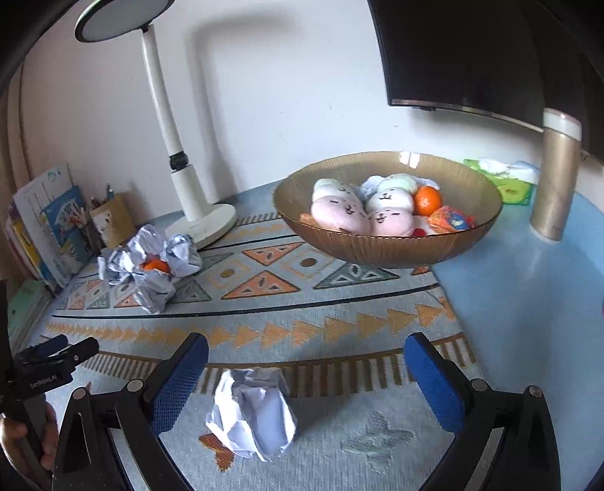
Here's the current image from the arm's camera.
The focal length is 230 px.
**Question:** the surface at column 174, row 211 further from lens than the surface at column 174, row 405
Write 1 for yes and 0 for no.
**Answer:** 1

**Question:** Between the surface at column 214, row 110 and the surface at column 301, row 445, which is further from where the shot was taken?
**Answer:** surface at column 214, row 110

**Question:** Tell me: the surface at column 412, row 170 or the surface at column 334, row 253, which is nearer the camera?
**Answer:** surface at column 334, row 253

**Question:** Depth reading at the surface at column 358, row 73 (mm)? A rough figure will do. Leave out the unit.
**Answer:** 331

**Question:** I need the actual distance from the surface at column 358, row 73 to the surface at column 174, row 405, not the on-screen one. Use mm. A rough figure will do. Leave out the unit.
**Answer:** 480

